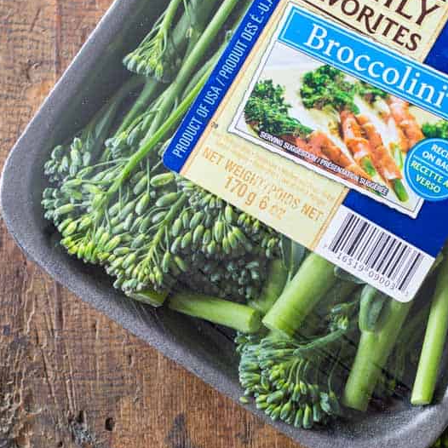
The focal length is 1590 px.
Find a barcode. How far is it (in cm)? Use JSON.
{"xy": [375, 255], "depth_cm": 47.9}
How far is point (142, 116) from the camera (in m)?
0.479
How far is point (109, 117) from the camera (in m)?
0.482
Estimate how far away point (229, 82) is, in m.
0.475
